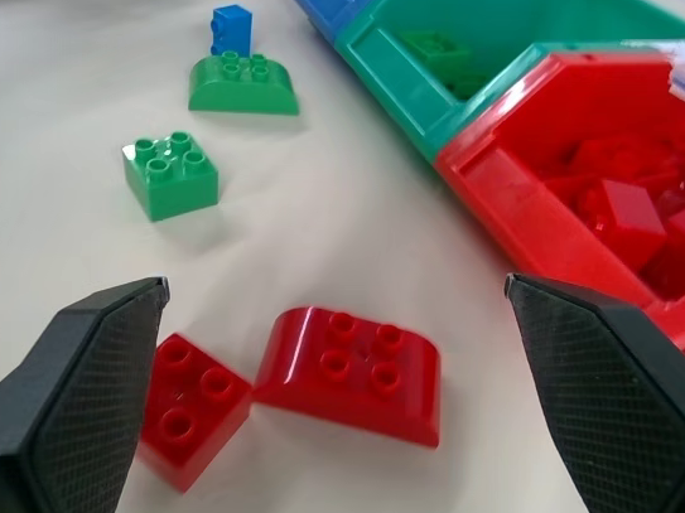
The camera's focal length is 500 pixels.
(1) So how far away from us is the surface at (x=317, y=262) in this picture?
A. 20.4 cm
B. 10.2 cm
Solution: A
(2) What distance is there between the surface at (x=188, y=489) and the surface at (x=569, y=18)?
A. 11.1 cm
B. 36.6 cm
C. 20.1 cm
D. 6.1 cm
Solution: B
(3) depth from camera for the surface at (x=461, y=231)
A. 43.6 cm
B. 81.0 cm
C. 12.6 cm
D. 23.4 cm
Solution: D
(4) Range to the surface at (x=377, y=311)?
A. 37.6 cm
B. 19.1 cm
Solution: B
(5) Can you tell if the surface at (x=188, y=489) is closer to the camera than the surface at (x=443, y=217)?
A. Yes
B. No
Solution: A
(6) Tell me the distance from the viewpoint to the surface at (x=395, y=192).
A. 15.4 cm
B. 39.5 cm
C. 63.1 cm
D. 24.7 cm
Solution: D
